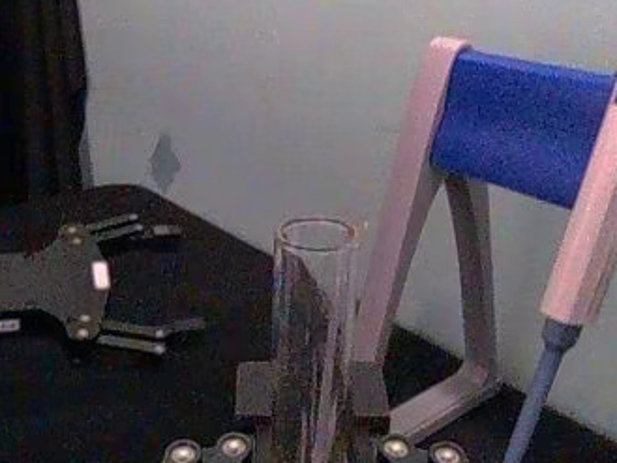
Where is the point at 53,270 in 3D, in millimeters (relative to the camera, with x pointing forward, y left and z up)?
(426, 148, -22)

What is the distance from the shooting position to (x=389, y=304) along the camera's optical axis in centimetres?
44.6

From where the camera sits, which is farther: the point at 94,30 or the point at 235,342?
the point at 94,30

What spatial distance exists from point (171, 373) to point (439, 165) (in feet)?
0.90

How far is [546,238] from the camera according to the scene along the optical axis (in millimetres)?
534

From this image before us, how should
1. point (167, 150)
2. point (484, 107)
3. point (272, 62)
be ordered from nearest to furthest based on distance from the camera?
point (484, 107), point (272, 62), point (167, 150)

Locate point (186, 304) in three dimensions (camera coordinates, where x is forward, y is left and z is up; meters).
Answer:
(0.677, 0.111, -0.065)

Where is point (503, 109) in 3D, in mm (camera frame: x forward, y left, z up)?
(397, -105, 66)

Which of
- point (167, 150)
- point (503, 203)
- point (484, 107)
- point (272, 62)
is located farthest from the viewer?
point (167, 150)

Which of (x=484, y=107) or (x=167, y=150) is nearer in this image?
(x=484, y=107)

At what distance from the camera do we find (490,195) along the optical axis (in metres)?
0.56

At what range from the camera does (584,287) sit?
33.9 centimetres

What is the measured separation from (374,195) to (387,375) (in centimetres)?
15.4

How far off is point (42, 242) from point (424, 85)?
50.4cm

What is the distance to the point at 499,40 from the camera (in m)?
0.51

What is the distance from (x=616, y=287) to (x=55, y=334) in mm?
358

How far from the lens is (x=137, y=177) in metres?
0.96

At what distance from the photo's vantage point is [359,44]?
2.011 feet

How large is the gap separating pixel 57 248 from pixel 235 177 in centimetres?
37.4

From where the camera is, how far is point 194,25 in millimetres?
777

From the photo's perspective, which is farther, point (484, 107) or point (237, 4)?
point (237, 4)

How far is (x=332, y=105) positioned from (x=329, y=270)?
0.54 m

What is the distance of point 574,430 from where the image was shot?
1.775 feet
